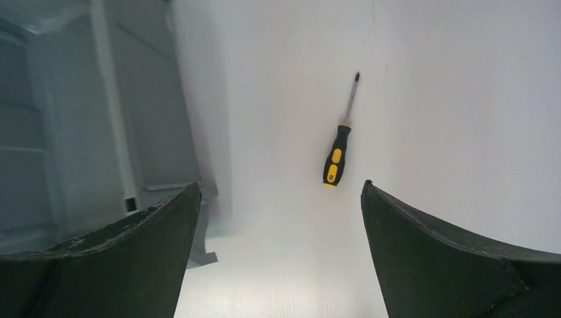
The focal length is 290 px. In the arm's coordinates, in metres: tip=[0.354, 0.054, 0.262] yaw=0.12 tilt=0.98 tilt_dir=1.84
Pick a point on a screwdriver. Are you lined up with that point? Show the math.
Screwdriver: at (333, 168)
Where the gripper would land if lowered straight down: (320, 184)
Gap right in the image ~ 0.020 m
Gap up in the image ~ 0.021 m
Image right, in the arm's axes = (cos(yaw), sin(yaw)) = (cos(0.12), sin(0.12)) = (0.993, 0.120)
Image up, in the arm's axes = (-sin(yaw), cos(yaw)) = (-0.120, 0.993)
Move = gap right * image right + gap up * image up = 0.020 * (0.993, 0.120) + 0.021 * (-0.120, 0.993) = (0.017, 0.023) m
New position = tip + move = (0.354, 0.054) + (0.017, 0.023) = (0.371, 0.077) m
Distance to move = sqrt(0.017**2 + 0.023**2) = 0.029 m
Lined up (within 0.02 m)? 0.029 >= 0.02, so no
